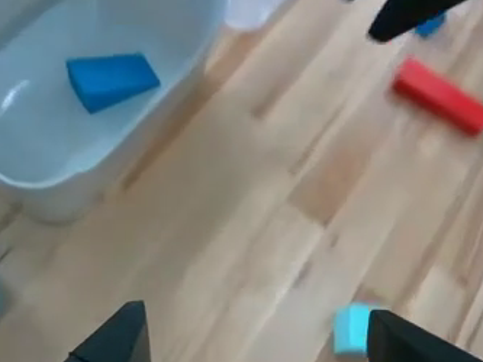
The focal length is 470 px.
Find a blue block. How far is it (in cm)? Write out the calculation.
Pixel: (112, 78)
Edge pixels: (105, 57), (122, 100)
Apparent size = √((122 - 105)² + (100 - 57)²) = 46 px
True size ≈ 3.3 cm
Depth = focal length · true size / apparent size = 470 · 3.3 / 46 = 33.7 cm
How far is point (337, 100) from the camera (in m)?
0.398
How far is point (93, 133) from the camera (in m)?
0.336
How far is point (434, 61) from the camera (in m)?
0.438
